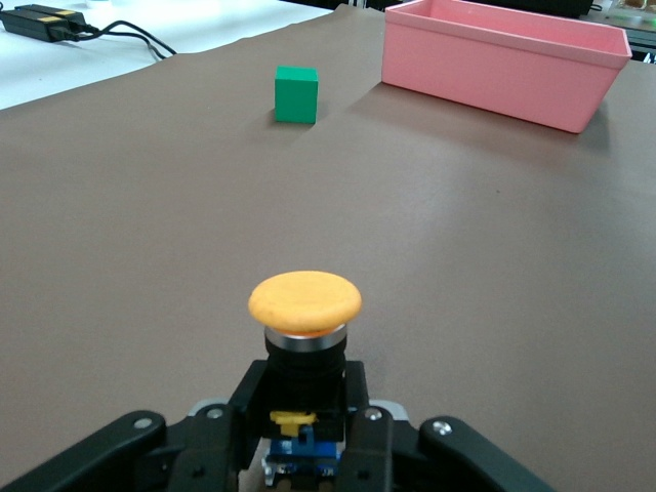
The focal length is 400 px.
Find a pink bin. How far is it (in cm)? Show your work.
Position in the image: (534, 67)
Edges: (384, 43), (610, 82)
Span in the image = sqrt((610 - 384)^2 + (82 - 43)^2) = 229 px
Actual span: about 29.7 cm
Depth = focal length * actual span / span in the image = 400 * 29.7 / 229 = 51.9 cm
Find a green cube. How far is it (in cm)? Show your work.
Position in the image: (297, 82)
Edges: (294, 122), (297, 67)
Span in the image = sqrt((297 - 294)^2 + (122 - 67)^2) = 55 px
Actual span: about 6.3 cm
Depth = focal length * actual span / span in the image = 400 * 6.3 / 55 = 45.8 cm
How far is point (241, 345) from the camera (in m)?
0.225
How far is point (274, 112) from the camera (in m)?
0.491
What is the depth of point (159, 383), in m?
0.203
